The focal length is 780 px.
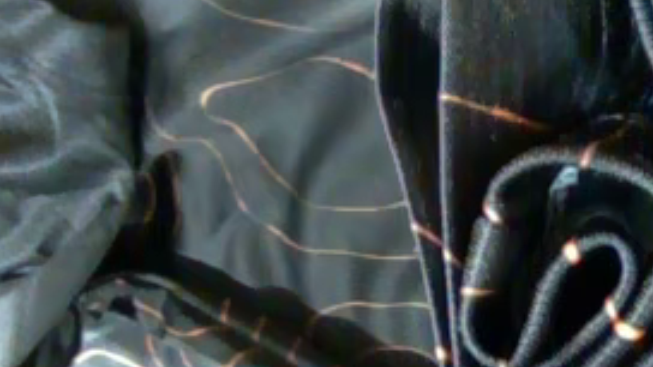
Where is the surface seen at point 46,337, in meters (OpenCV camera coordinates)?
(-0.072, 0.041, 0.221)

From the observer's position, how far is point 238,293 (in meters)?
0.20

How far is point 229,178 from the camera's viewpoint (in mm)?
190

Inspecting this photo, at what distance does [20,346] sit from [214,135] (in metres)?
0.08

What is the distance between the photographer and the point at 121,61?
18.6 cm

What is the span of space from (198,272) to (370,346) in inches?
2.10

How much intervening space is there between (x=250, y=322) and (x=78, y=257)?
0.152ft

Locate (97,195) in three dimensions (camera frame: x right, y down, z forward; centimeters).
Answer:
(-5.4, 0.3, 20.2)

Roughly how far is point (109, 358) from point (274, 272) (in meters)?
0.10

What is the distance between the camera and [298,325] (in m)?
0.19

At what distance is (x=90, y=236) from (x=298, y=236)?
5.6 centimetres

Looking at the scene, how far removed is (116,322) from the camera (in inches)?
9.90

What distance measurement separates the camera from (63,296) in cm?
21.3

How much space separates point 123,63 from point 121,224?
1.63 inches

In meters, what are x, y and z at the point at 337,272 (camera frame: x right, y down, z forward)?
(0.003, 0.020, 0.177)

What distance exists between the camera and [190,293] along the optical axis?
20.7 cm

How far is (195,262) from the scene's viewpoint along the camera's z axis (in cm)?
21.0

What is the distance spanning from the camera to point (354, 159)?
16.2 cm
